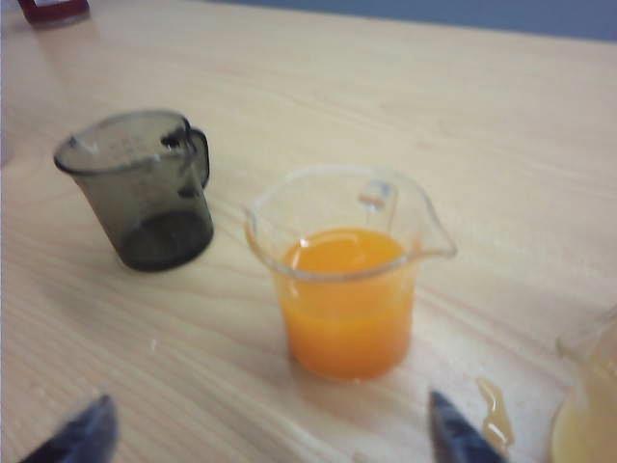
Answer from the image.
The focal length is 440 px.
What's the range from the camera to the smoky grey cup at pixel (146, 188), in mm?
186 mm
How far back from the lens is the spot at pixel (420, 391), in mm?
157 mm
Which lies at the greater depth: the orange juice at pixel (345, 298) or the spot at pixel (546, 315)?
The spot at pixel (546, 315)
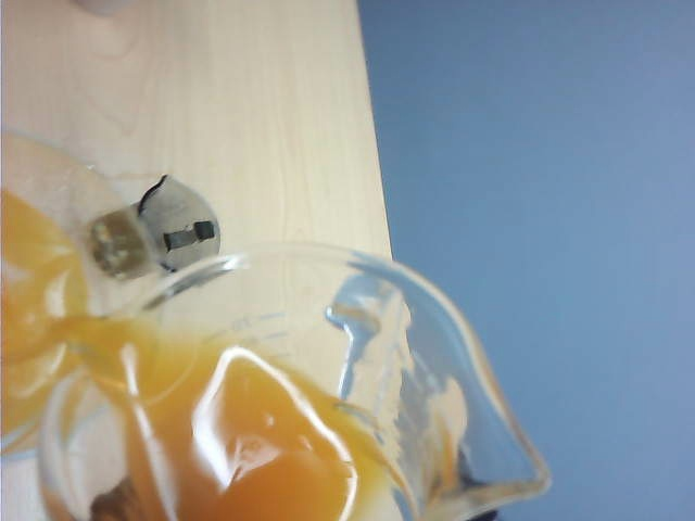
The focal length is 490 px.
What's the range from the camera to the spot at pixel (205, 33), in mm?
450 mm
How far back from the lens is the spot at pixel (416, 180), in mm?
653 mm
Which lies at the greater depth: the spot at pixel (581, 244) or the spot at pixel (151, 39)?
The spot at pixel (581, 244)
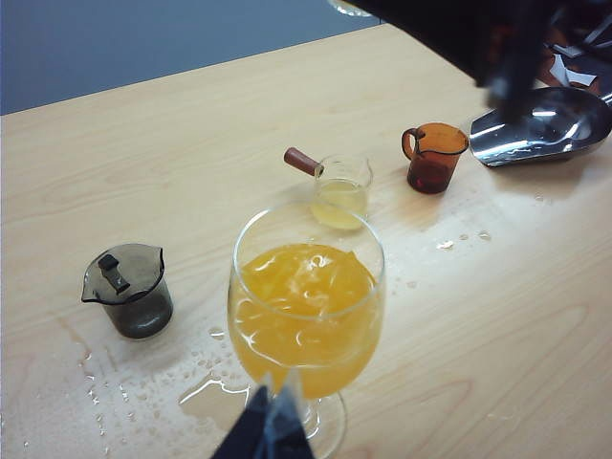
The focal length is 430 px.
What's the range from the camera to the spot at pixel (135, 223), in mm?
457 mm
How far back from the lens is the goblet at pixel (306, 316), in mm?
192 mm
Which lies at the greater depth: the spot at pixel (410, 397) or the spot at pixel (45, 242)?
The spot at pixel (45, 242)
